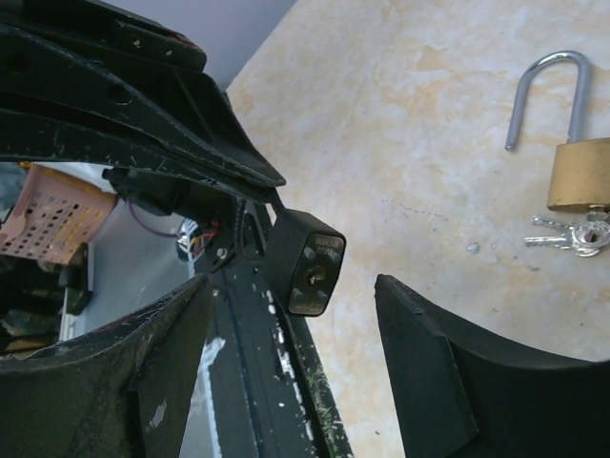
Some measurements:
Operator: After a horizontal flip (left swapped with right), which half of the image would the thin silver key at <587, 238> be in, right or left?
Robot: left
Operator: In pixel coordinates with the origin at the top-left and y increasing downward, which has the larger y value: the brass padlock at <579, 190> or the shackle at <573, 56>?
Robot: the brass padlock
